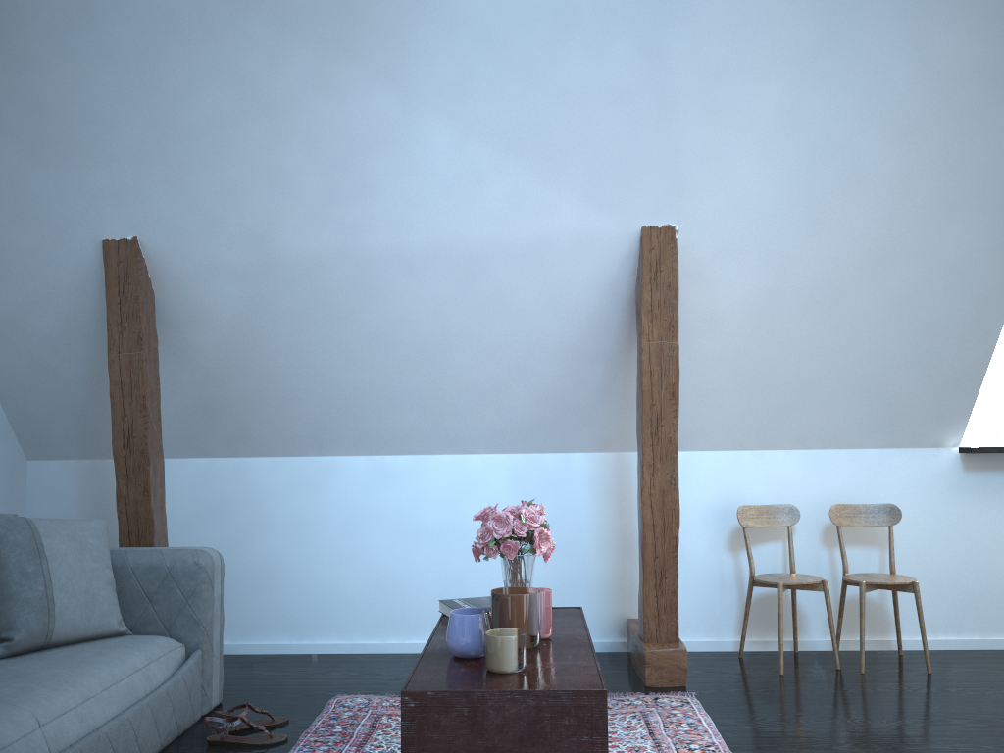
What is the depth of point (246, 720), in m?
3.06
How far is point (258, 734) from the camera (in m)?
2.90
